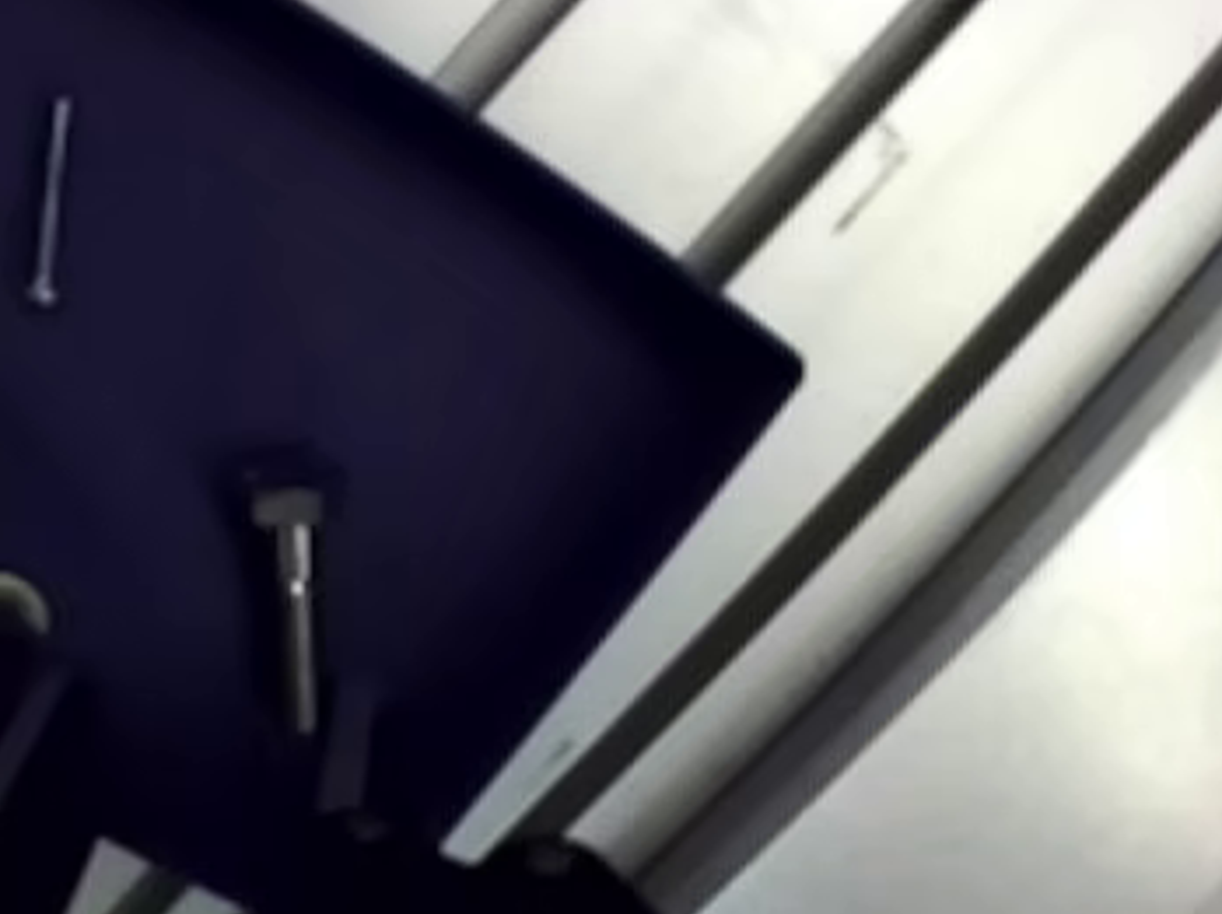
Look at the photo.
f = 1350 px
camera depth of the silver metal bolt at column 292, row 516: 20.4 centimeters.
